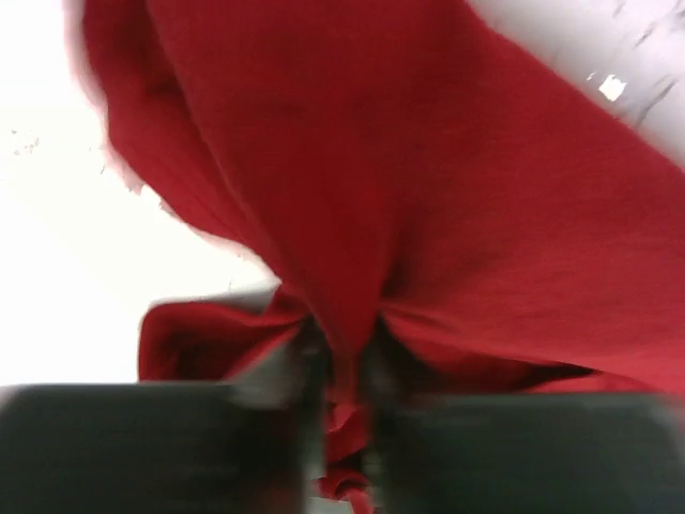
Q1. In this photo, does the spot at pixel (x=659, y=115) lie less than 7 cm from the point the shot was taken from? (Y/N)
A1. N

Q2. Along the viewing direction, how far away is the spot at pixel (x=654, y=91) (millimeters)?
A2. Depth: 100 mm.

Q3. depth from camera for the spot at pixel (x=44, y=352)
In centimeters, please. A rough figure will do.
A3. Estimated at 18 cm.

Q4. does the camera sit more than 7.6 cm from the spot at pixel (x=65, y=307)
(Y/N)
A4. Y

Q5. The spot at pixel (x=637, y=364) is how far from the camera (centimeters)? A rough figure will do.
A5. It's roughly 16 cm from the lens.

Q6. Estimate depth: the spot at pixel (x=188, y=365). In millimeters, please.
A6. 174 mm.

